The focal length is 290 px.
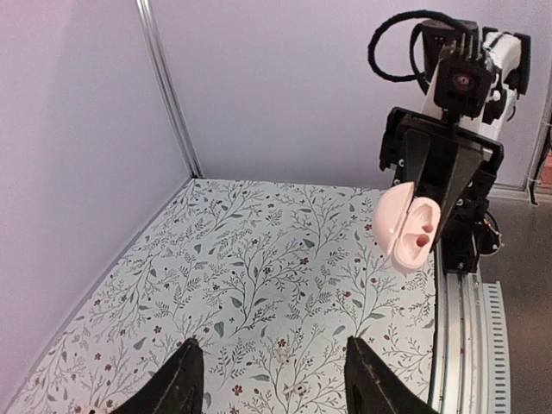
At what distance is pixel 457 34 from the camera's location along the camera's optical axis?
139 millimetres

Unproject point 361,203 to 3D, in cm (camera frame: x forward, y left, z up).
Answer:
(67.9, -21.0, -0.2)

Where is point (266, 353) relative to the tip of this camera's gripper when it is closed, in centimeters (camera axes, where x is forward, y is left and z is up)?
(33.2, 1.1, -18.6)

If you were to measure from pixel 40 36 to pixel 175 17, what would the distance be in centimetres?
36.7

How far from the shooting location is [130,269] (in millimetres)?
630

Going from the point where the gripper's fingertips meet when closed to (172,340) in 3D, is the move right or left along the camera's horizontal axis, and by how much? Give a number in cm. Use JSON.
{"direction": "left", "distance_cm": 18.1}

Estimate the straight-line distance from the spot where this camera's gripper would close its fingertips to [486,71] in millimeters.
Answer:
179

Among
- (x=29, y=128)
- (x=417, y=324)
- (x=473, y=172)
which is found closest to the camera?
(x=473, y=172)

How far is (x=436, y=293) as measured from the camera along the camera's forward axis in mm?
453

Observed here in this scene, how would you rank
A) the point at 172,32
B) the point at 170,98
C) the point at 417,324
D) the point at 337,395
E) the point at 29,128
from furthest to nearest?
the point at 170,98, the point at 172,32, the point at 29,128, the point at 417,324, the point at 337,395

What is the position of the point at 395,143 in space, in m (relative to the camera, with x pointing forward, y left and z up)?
(0.224, -0.100, 0.049)

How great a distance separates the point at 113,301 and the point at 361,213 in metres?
0.591

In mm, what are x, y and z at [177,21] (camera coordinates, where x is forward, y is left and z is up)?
(670, 263, 496)

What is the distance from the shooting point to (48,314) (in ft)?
1.607

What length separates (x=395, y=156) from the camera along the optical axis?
0.772 feet

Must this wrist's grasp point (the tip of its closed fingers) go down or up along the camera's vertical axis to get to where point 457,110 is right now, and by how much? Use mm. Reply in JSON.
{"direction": "up", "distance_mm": 113}

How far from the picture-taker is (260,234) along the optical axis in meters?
0.658

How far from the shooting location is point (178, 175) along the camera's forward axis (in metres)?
0.901

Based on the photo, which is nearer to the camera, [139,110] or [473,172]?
[473,172]

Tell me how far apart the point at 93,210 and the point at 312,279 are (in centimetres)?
52.5

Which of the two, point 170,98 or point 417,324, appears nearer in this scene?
point 417,324

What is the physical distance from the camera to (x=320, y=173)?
0.818m

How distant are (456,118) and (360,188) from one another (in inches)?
21.47

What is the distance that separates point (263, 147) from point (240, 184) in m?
0.126

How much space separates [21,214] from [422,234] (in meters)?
0.658

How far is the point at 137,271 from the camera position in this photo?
62.2 centimetres

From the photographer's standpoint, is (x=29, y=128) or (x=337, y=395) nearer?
(x=337, y=395)
